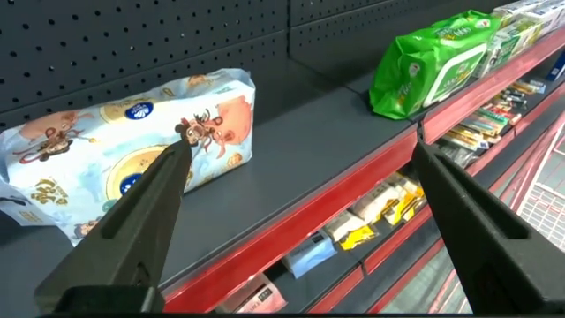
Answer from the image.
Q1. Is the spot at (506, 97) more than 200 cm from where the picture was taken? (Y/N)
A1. N

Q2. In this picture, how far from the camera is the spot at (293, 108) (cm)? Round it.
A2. 45 cm

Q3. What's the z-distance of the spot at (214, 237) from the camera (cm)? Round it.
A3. 29 cm

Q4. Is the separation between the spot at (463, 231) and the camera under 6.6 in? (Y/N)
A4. Y

